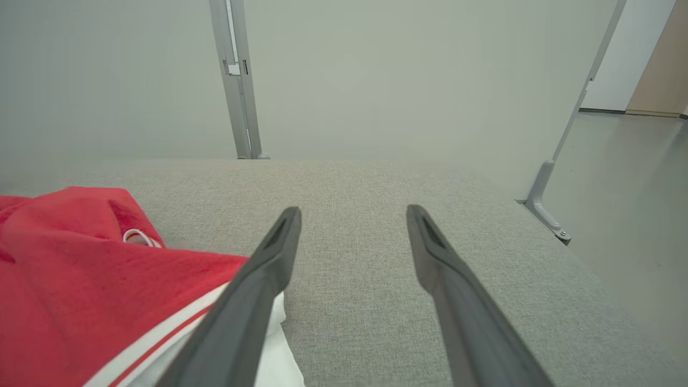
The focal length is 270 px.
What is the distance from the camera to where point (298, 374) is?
179 millimetres

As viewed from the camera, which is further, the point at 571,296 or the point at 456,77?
the point at 456,77

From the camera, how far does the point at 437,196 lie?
1.276 feet

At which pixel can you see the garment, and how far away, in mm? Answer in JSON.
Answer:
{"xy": [81, 280], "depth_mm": 164}

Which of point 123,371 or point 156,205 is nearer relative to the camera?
point 123,371

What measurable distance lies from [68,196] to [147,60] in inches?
23.25

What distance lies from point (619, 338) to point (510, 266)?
10.1cm

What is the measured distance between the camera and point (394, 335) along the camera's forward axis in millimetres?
207

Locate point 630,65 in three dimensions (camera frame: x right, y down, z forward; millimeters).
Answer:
(2751, -1219, 2369)

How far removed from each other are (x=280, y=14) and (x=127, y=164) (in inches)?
18.93

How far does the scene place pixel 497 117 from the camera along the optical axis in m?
0.80

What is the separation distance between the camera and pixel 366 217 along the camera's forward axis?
328 mm

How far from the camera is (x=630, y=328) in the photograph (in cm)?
22.6

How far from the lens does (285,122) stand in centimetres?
76.7

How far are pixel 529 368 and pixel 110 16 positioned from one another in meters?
0.91

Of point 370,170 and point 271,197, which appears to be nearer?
point 271,197

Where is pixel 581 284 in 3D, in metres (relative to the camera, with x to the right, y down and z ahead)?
(0.247, 0.095, 0.266)

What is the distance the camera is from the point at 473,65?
0.72m
